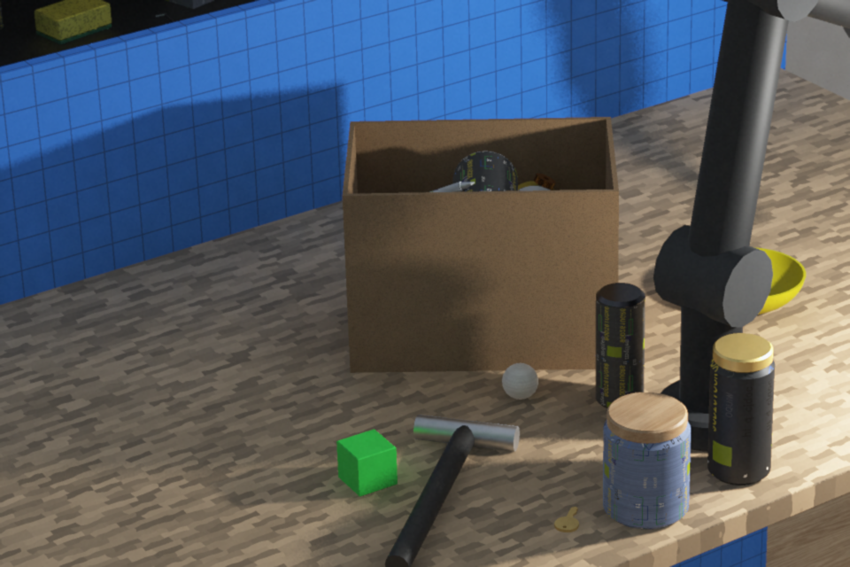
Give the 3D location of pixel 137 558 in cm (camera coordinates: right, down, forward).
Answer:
(-28.7, 27.5, 263.5)

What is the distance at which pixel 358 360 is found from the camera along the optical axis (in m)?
2.95

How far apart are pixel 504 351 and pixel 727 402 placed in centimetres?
34.6

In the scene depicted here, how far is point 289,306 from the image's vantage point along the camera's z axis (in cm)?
310.6

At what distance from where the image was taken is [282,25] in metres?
3.21

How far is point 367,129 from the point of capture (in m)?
3.04

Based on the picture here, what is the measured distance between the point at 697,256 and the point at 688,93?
94.6 centimetres

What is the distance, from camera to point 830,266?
3.16 metres

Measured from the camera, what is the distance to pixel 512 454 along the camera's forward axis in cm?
279.3

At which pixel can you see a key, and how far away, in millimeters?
[567, 522], 2667 millimeters

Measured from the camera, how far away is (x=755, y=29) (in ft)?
8.65

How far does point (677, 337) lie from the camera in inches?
118.69

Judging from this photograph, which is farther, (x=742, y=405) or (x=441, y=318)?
(x=441, y=318)

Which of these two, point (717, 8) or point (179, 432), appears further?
point (717, 8)

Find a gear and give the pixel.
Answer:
[544, 181]

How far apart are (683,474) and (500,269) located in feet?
1.23

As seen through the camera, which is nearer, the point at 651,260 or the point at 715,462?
the point at 715,462

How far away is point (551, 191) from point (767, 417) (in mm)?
357

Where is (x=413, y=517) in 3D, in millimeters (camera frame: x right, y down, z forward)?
(-11, 235, 2641)
